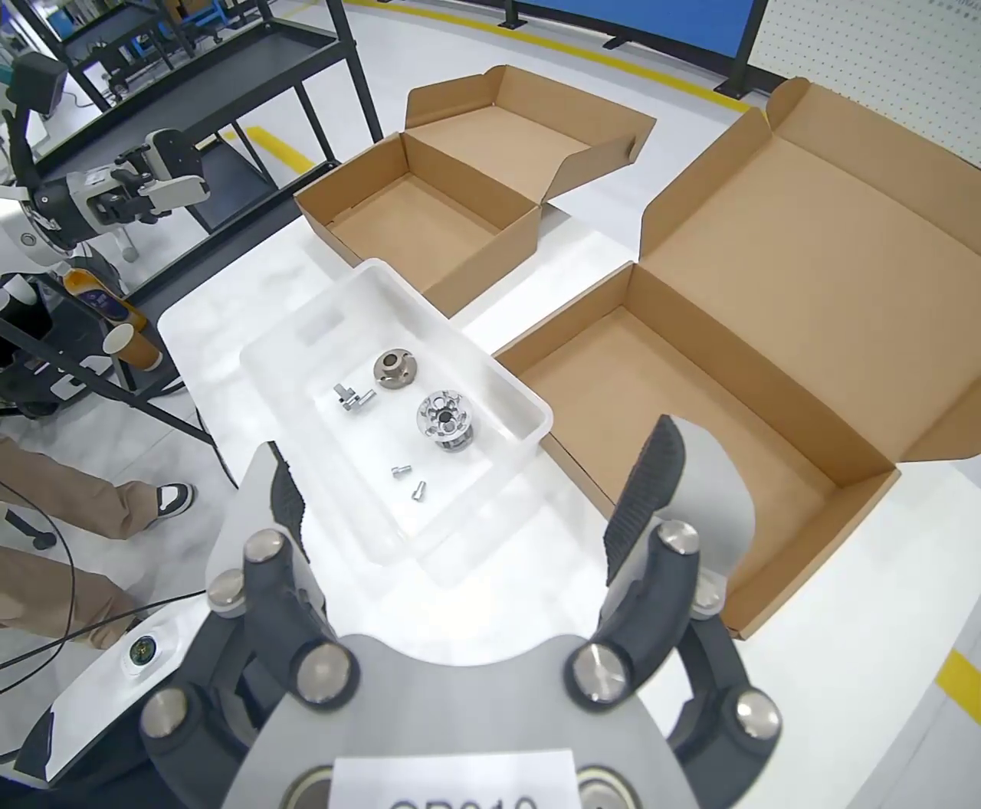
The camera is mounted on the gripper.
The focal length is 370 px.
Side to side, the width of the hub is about 6 cm.
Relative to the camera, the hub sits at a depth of 45 cm.
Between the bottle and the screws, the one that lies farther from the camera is the bottle.
